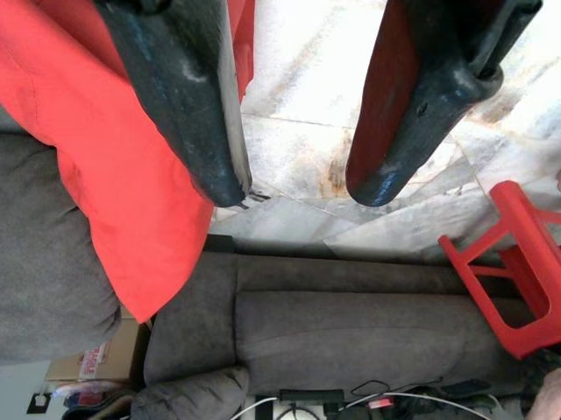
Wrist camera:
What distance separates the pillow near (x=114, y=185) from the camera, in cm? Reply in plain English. In camera coordinates, the pillow near (x=114, y=185) has a depth of 24.5 centimetres.
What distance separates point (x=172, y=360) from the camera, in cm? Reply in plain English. In camera coordinates, point (x=172, y=360) has a depth of 87.9 centimetres.
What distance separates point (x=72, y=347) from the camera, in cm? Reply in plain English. In camera coordinates, point (x=72, y=347) has a depth of 39.3 centimetres.
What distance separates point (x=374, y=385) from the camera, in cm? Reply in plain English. In camera coordinates, point (x=374, y=385) has a depth of 105.5 centimetres.
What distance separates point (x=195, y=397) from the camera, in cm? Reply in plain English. In camera coordinates, point (x=195, y=397) has a depth of 81.7 centimetres.
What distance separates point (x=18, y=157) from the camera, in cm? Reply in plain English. In camera coordinates, point (x=18, y=157) has a depth of 31.3 centimetres.
